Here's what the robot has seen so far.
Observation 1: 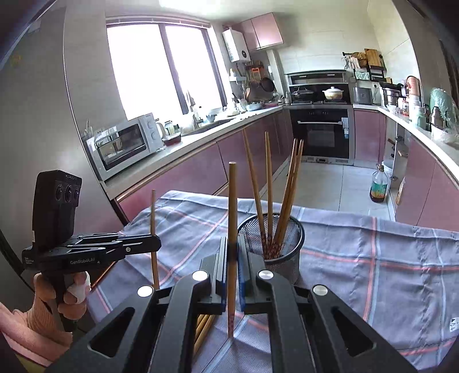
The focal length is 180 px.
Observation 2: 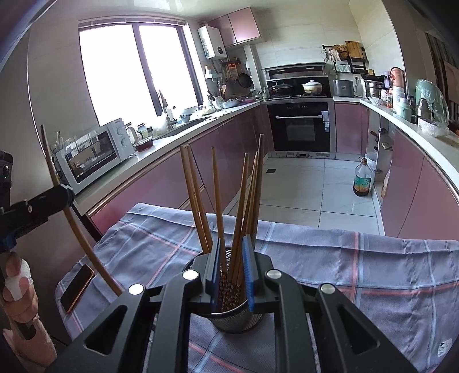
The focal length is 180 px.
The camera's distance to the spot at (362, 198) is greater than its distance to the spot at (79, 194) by 0.63 m.
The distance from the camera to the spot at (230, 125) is 1.45 m.
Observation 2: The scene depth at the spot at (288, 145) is 2.15 m.
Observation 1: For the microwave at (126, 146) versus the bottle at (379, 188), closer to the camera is the microwave.
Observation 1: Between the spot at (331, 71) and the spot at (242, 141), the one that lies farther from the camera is the spot at (331, 71).
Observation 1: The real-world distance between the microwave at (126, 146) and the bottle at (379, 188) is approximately 1.95 m.
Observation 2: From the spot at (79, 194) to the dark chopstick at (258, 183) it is 0.92 m.
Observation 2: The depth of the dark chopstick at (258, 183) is 0.18 m.
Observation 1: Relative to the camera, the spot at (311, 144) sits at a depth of 2.06 m.
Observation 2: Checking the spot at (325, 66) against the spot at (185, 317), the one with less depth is the spot at (185, 317).
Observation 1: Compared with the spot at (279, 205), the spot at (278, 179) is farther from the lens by 1.60 m.
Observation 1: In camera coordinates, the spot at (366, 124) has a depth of 1.44 m.
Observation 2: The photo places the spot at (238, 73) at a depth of 2.15 m.
